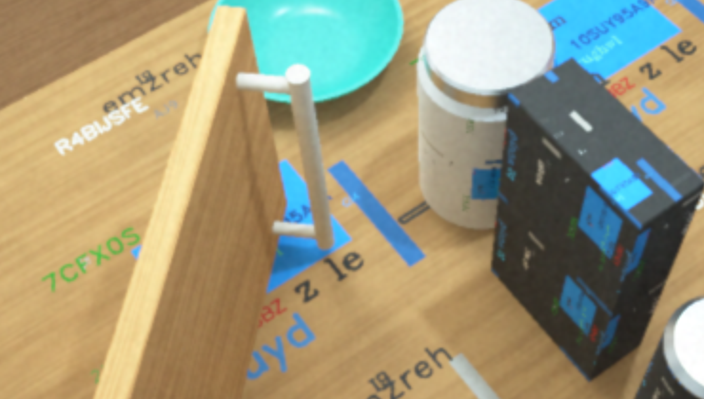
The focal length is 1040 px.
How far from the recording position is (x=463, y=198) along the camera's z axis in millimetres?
600

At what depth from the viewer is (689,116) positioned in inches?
26.24

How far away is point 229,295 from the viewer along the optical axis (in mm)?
527

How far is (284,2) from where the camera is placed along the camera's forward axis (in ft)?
2.389

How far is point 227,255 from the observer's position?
1.690 ft

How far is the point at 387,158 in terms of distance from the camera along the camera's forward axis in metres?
0.664

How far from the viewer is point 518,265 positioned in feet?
1.876

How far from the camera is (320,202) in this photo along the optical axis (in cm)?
57.4
